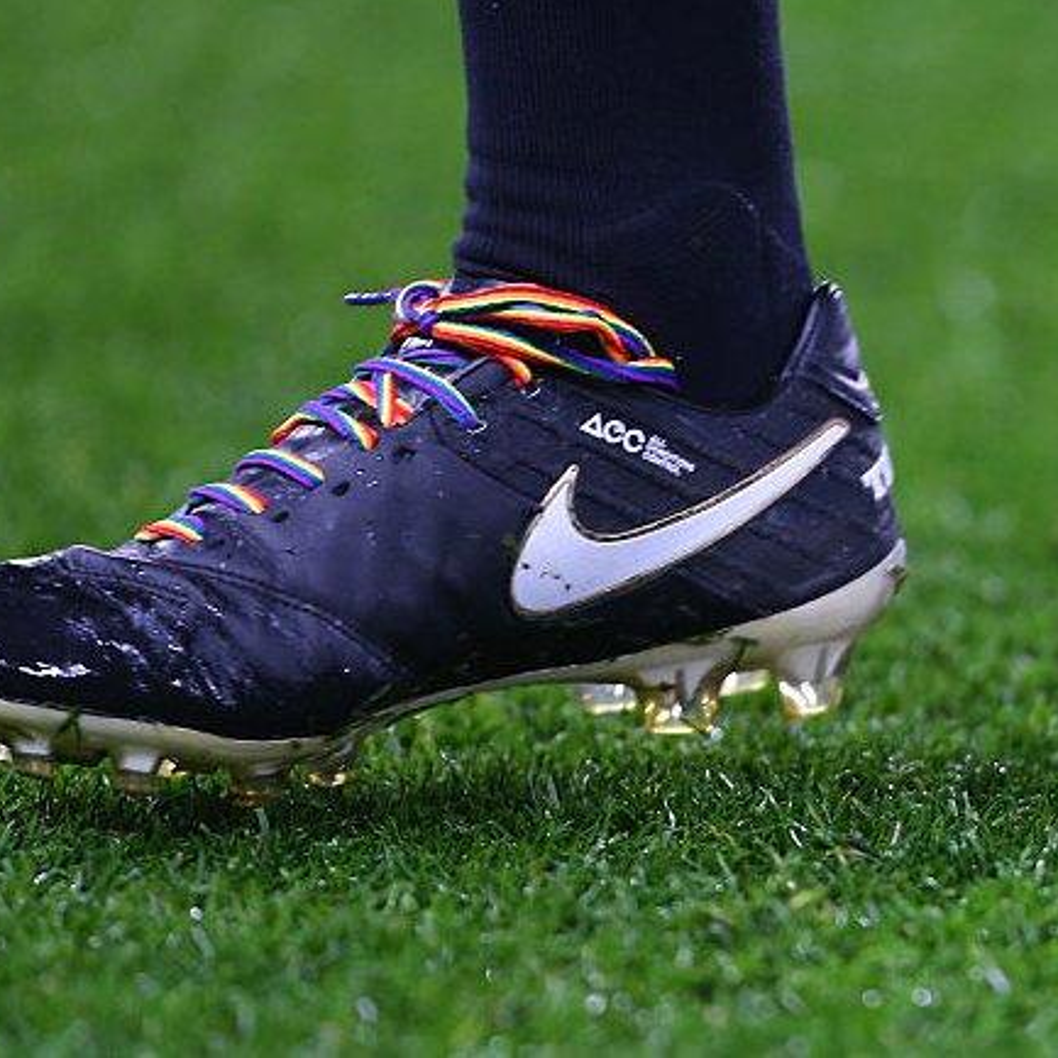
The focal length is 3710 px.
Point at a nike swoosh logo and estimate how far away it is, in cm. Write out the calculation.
Pixel: (648, 546)
Edges: (514, 582), (849, 431)
Size in pixels = √((849 - 514)² + (582 - 431)²) = 367 px
True size ≈ 10.4 cm
Distance from the camera = focal length × true size / size in pixels = 3710 × 10.4 / 367 = 105.1 cm
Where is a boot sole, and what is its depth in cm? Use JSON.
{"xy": [331, 756], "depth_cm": 104.3}
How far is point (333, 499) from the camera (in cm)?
103.2
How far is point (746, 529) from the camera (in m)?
1.072
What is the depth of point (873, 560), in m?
1.102
